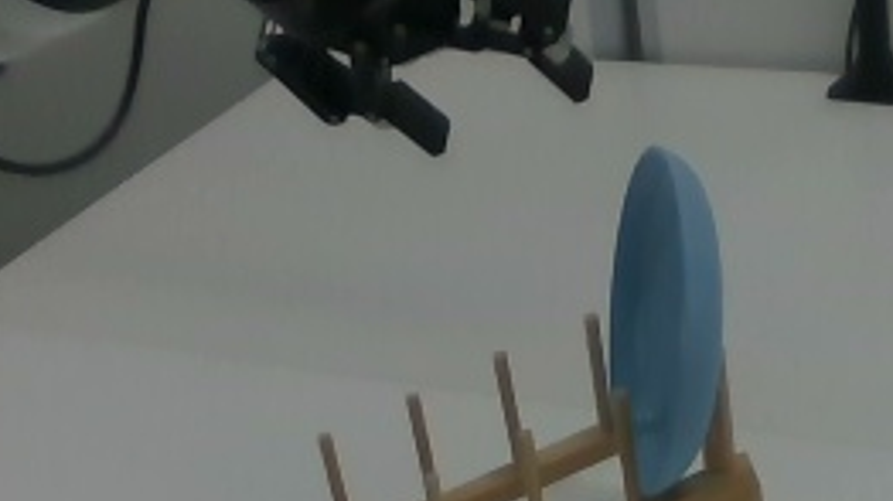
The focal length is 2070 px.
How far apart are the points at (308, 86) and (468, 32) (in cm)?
9.9
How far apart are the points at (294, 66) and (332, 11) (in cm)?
8.2
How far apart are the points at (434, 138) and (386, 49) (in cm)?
7.5
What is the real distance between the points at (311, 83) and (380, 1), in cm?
7.4
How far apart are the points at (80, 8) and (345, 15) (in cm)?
15.7
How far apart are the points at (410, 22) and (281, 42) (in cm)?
7.8
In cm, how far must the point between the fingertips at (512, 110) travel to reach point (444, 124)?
4.4
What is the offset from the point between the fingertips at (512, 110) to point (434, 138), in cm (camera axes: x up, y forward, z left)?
-0.9, 1.9, 3.9
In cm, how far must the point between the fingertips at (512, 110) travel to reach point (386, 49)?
7.6
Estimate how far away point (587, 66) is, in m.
0.948
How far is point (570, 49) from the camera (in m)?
0.940
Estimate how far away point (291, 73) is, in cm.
96.7
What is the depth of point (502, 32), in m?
0.919
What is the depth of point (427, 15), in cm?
91.5
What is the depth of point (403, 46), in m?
0.939
